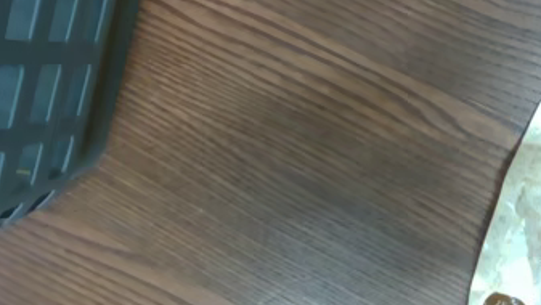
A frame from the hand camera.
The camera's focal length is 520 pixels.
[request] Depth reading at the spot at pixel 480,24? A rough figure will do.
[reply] 243 mm
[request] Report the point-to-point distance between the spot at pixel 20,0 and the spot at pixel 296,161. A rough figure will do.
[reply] 141 mm
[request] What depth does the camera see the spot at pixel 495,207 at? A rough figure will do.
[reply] 250 mm
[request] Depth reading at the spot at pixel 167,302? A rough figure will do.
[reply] 328 mm
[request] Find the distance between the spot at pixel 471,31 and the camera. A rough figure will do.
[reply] 245 mm
